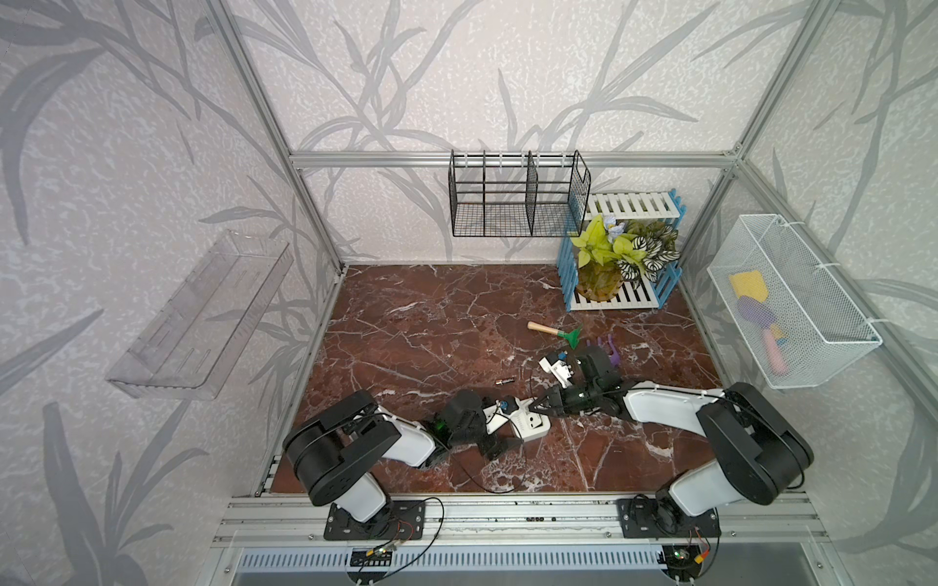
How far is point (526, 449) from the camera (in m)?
0.846
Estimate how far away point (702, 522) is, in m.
0.744
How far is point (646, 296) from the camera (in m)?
1.123
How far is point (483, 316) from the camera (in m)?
1.090
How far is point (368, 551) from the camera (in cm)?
71.8
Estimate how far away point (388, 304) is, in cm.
112.6
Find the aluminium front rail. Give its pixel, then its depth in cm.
(452, 519), 76.6 cm
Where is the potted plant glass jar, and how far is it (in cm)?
(615, 254), 91.7 cm
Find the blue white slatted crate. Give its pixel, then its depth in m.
(650, 291), 1.134 m
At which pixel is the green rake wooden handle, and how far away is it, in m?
(572, 336), 1.045 m
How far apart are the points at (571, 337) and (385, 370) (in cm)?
53.0
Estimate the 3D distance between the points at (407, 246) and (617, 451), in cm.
87.5
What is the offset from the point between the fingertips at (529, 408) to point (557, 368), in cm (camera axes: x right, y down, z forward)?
6.4, -9.7, -1.1
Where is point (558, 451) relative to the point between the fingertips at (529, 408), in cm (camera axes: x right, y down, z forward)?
6.7, 9.8, -0.7
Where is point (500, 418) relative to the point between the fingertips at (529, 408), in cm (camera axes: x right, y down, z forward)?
-7.0, -1.3, -10.0
